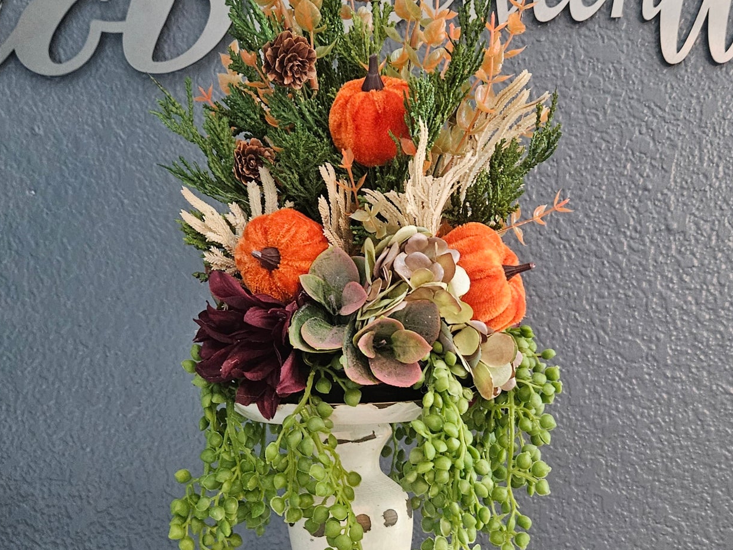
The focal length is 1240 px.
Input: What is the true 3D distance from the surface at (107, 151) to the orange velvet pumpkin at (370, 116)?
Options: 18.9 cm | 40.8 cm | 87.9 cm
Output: 40.8 cm
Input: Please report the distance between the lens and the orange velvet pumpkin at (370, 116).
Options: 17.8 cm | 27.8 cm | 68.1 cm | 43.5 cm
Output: 68.1 cm
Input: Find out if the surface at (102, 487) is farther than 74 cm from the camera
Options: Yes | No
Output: Yes
